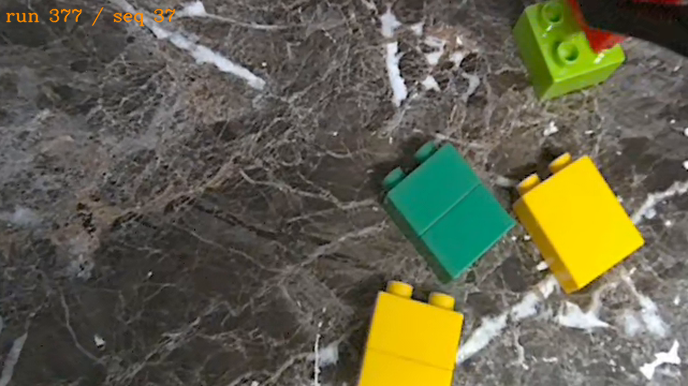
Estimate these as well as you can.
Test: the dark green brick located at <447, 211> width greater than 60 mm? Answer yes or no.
No
